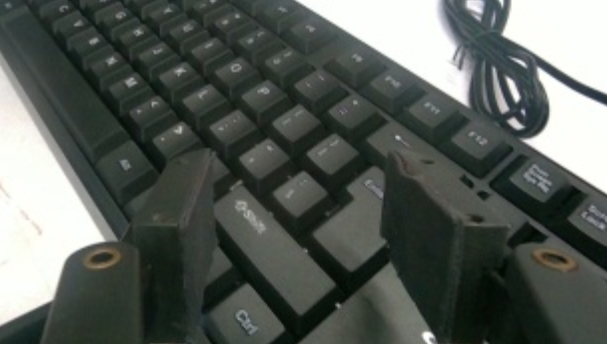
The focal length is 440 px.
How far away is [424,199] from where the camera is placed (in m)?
0.083

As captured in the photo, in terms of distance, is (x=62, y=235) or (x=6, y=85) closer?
(x=62, y=235)

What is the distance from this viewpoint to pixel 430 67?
211mm

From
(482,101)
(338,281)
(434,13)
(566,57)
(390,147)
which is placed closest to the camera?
(338,281)

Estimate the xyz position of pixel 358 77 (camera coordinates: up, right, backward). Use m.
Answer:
(0.038, 0.021, -0.174)

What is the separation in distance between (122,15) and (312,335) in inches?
6.73

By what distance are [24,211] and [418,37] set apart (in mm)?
198

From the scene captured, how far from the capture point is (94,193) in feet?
0.488

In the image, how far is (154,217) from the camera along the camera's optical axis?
0.071 meters

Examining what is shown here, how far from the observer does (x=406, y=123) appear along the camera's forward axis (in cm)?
16.3

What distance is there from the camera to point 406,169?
0.092m

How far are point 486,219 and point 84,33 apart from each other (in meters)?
0.195

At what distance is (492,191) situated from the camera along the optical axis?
145mm

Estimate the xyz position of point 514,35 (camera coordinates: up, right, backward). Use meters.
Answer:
(0.069, 0.106, -0.227)

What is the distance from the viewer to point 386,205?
10.1 centimetres

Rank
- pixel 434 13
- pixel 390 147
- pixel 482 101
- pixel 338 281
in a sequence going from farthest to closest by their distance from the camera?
pixel 434 13 > pixel 482 101 > pixel 390 147 > pixel 338 281

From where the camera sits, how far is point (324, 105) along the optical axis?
16.6cm

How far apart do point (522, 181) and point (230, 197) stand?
0.304 feet

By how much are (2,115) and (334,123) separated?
0.155 meters

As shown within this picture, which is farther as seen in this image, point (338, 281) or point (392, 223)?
point (338, 281)

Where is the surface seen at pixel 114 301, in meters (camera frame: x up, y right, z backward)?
(-0.018, -0.026, -0.058)

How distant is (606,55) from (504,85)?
6.6 centimetres
